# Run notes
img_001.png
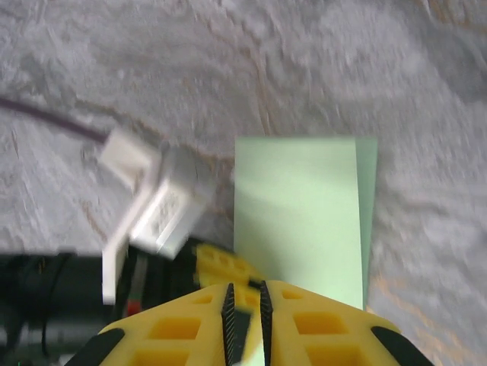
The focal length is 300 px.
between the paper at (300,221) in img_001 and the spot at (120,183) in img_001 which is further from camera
The spot at (120,183) in img_001
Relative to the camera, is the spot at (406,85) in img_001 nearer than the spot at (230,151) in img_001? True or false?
True
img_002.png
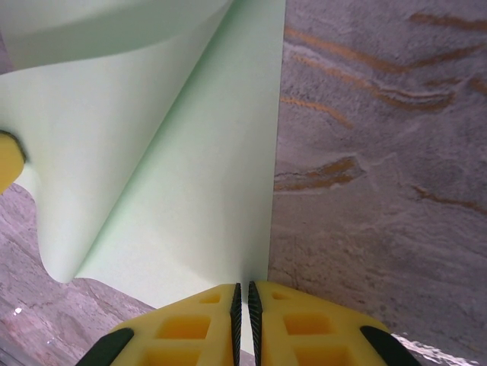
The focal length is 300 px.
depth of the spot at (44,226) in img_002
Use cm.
11.0 centimetres
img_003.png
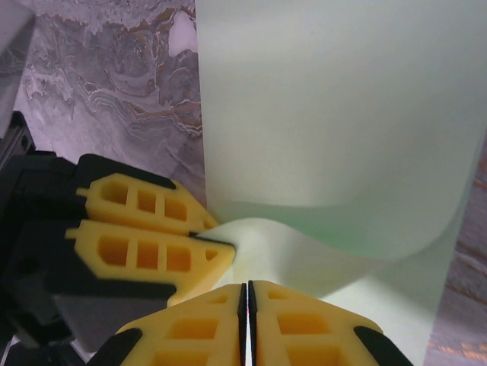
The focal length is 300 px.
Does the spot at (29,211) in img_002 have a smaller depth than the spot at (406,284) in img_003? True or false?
False
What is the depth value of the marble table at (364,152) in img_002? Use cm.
6.2 centimetres
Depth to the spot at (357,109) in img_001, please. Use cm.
17.8 centimetres
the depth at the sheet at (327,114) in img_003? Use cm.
9.5 centimetres
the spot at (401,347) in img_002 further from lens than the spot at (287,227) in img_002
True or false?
False
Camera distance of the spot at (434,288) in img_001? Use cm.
15.8 centimetres
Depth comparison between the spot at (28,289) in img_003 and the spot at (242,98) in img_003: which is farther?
The spot at (242,98) in img_003
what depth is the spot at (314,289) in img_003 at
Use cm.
11.3 centimetres
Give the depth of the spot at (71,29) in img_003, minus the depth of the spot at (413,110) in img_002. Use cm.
13.4 centimetres
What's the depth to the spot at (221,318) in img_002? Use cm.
6.7 centimetres
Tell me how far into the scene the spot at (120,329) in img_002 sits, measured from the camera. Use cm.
6.3 centimetres
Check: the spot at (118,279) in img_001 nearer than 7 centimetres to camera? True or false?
False
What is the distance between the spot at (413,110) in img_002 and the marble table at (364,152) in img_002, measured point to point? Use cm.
1.2 centimetres
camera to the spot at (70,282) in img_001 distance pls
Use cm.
15.2 centimetres
